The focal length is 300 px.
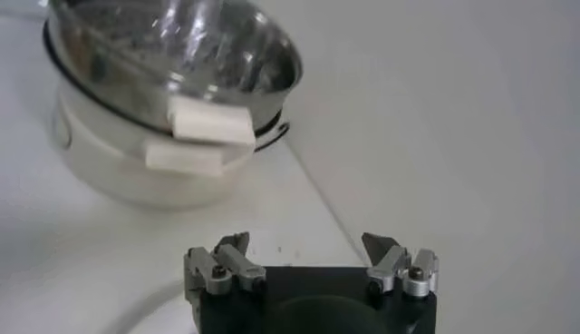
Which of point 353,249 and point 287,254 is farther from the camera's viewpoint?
point 353,249

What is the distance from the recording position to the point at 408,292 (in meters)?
0.148

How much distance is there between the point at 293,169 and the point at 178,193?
22.2 centimetres

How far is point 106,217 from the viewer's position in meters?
0.353

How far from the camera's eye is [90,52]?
0.295 metres

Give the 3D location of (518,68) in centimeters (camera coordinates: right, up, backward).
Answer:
(26.7, 11.8, -34.7)

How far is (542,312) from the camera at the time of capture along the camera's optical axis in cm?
34.5

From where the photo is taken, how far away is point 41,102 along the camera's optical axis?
1.317 ft

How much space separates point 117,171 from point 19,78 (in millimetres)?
213

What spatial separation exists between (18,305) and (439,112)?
533 millimetres

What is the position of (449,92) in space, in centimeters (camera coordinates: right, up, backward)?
(22.0, 10.7, -41.6)

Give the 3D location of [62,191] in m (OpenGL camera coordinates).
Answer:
(-0.272, -0.027, -0.348)

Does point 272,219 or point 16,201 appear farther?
point 272,219

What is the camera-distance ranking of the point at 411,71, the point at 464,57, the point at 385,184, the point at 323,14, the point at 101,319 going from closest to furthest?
the point at 101,319 < the point at 464,57 < the point at 411,71 < the point at 385,184 < the point at 323,14

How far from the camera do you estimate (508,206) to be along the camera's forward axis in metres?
0.365

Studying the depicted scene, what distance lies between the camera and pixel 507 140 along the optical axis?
0.362 metres

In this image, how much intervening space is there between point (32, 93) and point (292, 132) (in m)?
0.421

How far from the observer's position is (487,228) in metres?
0.387

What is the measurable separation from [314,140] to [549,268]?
0.426 m

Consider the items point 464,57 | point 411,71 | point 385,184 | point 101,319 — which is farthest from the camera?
point 385,184

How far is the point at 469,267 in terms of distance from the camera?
1.333 feet

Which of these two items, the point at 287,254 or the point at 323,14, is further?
the point at 323,14

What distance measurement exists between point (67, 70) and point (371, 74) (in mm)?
435
